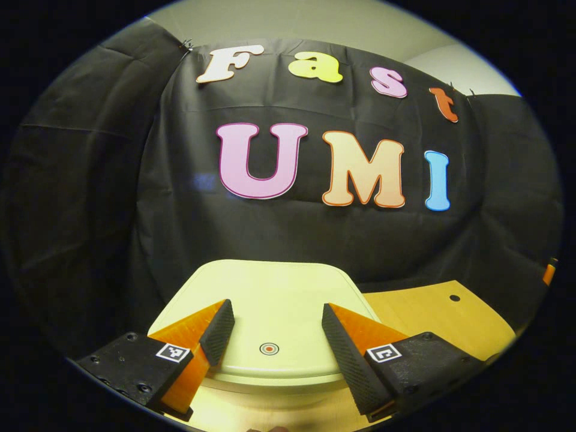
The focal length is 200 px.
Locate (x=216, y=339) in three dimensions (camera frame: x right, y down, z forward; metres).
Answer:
(-0.046, 0.093, 0.094)

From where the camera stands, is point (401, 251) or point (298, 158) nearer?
point (298, 158)

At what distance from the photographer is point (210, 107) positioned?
54.4cm

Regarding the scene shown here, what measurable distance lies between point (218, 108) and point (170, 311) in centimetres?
69.2

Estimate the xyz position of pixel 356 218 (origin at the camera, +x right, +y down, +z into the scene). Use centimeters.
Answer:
(23.4, 1.0, 62.4)

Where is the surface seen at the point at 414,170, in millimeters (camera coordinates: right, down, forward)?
(497, -200, 602)

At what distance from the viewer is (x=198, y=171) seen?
1.902 feet

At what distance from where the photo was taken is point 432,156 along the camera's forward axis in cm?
58.2

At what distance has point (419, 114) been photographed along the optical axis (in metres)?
0.57

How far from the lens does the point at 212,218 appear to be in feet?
2.02

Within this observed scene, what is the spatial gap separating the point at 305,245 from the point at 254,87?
0.68 meters

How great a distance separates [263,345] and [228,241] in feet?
1.81

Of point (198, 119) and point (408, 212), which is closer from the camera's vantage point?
point (198, 119)

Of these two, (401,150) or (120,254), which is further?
(401,150)

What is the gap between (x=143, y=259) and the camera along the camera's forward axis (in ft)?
1.98

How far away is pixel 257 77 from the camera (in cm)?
53.7

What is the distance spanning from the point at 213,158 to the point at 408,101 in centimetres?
87.2

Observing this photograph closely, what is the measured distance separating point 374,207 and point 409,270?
1.276 ft

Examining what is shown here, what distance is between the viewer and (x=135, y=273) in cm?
55.7

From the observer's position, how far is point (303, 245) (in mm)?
643

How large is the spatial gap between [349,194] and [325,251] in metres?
0.24
